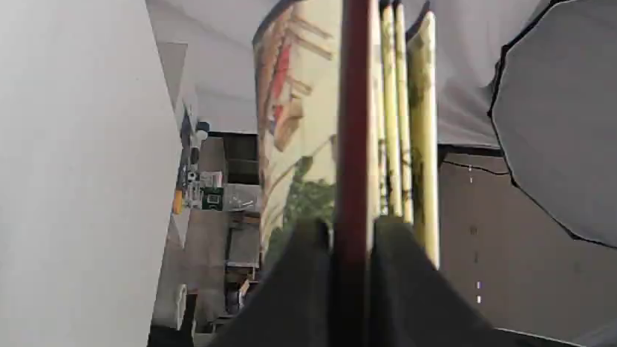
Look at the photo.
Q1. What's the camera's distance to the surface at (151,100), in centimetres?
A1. Approximately 71.1 centimetres

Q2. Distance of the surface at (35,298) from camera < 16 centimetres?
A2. Nope

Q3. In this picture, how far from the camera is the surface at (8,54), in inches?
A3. Approximately 12.3 inches

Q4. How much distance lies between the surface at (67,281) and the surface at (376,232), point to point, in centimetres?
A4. Approximately 38.6 centimetres

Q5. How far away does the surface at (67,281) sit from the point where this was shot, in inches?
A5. Approximately 17.9 inches

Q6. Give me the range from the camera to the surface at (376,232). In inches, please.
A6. Approximately 4.4 inches

